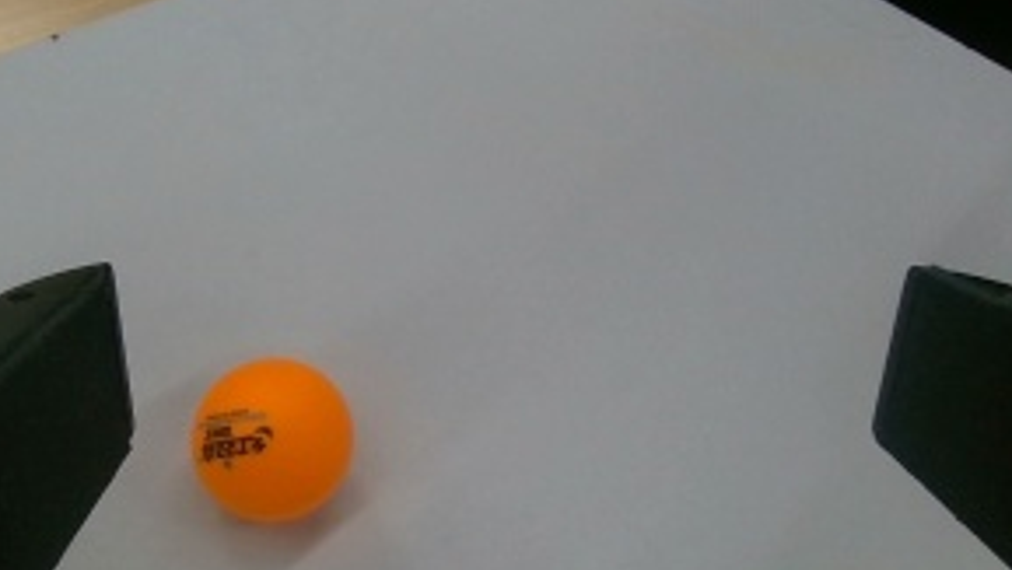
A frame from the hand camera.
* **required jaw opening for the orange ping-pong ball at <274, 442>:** 4 centimetres
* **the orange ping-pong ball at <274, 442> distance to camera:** 17 centimetres
